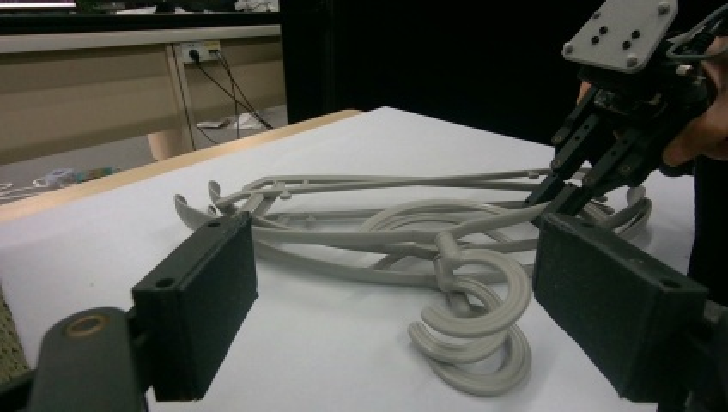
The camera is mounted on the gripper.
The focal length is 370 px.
Operator: The spot at (622, 52): more than 0.1 m from the lens or not? Answer in JSON.
Robot: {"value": true}
Operator: The hooks at (467, 321): more than 0.097 m from the lens or not? Answer in JSON.
Robot: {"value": true}
Operator: The spot at (354, 71): more than 3 m from the lens or not? Answer in JSON.
Robot: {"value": false}
Operator: The spot at (174, 52): more than 3 m from the lens or not? Answer in JSON.
Robot: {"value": false}
Operator: The spot at (122, 69): more than 1 m from the lens or not? Answer in JSON.
Robot: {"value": true}
Operator: The spot at (661, 248): more than 0.2 m from the lens or not? Answer in JSON.
Robot: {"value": true}
